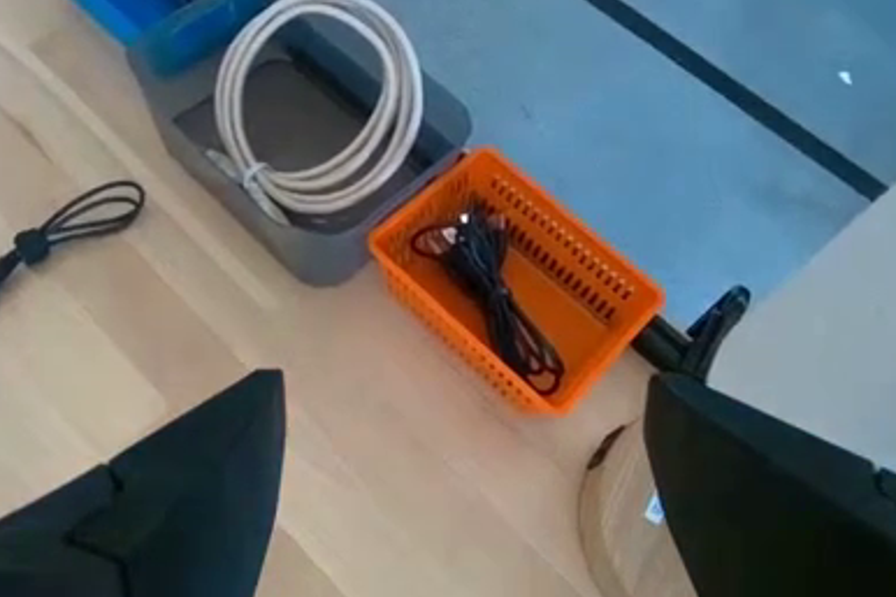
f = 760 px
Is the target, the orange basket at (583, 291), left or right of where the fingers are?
Right
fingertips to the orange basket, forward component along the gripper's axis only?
36.7cm
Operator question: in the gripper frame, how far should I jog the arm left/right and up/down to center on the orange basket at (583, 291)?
Right: 10.8cm, down: 13.0cm
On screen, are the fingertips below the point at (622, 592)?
No
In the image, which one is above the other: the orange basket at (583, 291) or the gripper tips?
The orange basket at (583, 291)
